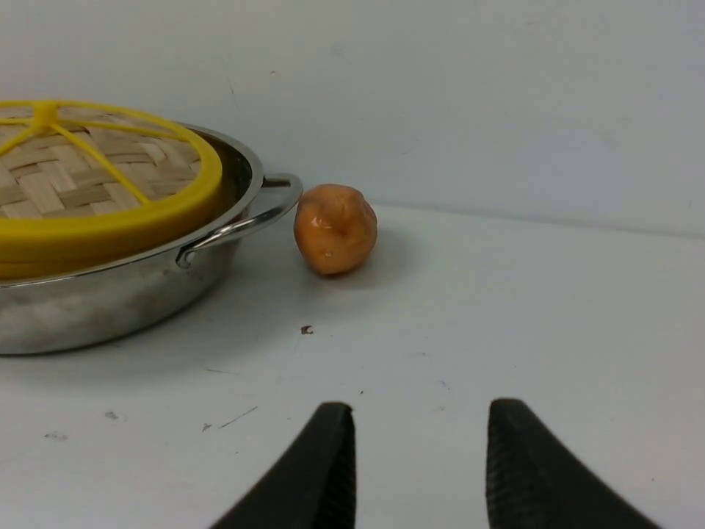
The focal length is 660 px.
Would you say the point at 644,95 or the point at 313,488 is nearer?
the point at 313,488

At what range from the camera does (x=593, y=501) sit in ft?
0.261

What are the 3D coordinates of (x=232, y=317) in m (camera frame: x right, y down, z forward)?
(-0.072, 0.032, 0.407)

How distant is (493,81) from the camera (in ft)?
1.564

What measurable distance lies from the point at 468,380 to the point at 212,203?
0.567 ft

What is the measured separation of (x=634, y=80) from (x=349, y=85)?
0.204 meters

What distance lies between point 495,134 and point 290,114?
0.521ft

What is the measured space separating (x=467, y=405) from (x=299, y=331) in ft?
0.363

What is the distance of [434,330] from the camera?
400 mm

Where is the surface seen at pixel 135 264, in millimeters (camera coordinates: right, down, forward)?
(-105, 0, 333)

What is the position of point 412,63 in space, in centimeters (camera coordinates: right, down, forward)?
(4.3, -14.5, 48.3)

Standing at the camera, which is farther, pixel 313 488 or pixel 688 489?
pixel 688 489

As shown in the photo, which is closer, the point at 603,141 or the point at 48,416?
the point at 48,416

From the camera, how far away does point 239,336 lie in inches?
15.35

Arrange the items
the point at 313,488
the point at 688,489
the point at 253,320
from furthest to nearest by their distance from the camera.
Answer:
the point at 253,320, the point at 688,489, the point at 313,488

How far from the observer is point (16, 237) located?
31.8 cm

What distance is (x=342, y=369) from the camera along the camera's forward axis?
36.5 cm

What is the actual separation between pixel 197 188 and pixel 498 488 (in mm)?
305

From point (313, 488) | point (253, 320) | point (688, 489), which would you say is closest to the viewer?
point (313, 488)

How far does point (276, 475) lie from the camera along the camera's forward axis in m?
0.089

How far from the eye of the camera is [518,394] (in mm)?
343

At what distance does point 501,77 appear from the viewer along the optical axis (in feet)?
1.553

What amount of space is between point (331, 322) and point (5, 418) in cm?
17.3
